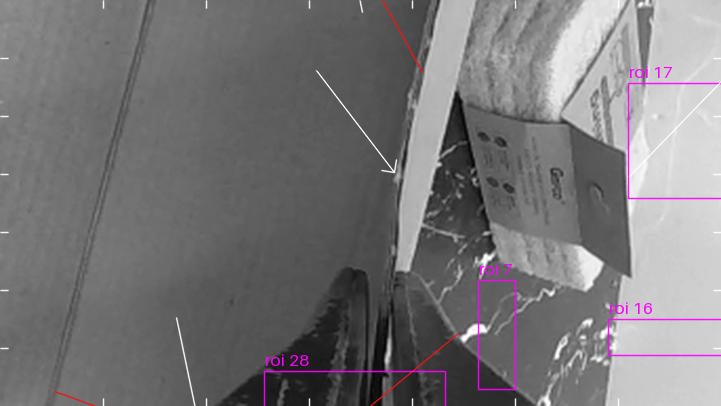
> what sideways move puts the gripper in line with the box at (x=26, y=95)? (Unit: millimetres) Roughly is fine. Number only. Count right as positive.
-79
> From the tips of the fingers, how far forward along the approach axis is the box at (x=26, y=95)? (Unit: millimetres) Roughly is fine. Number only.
53
